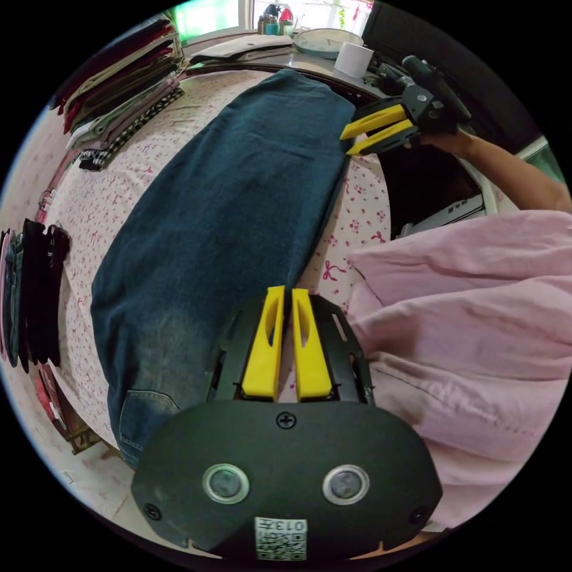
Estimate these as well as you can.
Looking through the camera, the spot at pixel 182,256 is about 190 mm away.
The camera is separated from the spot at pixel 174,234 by 189 mm.
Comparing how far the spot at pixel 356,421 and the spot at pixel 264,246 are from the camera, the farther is the spot at pixel 264,246.
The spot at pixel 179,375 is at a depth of 190 mm.
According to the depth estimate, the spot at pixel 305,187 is 210 mm from the camera.
